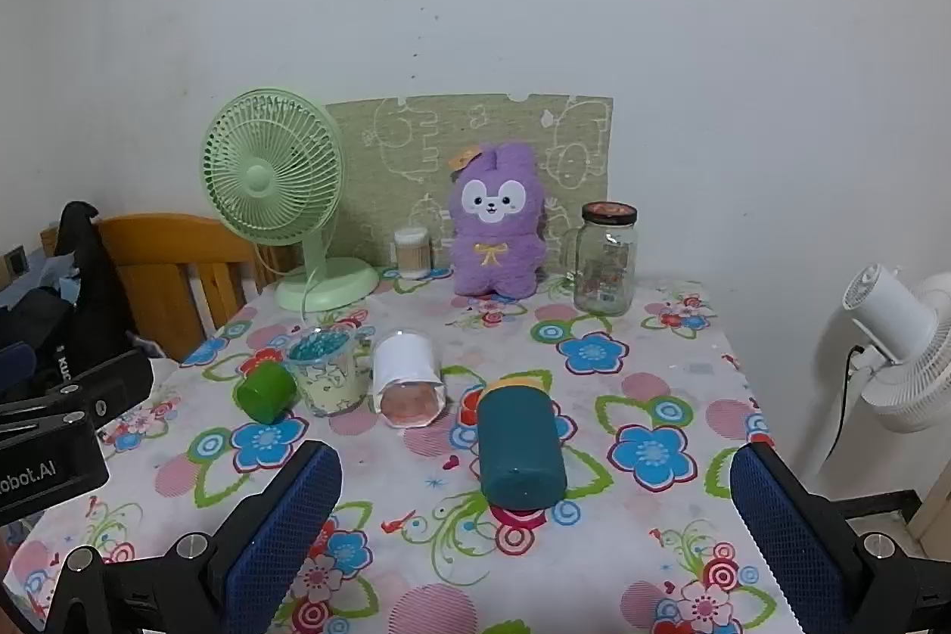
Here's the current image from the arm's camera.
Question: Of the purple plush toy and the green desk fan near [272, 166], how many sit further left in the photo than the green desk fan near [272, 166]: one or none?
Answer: None.

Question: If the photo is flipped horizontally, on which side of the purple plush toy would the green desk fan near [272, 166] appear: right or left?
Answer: Right.

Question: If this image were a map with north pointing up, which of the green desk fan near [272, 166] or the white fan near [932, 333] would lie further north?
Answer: The green desk fan.

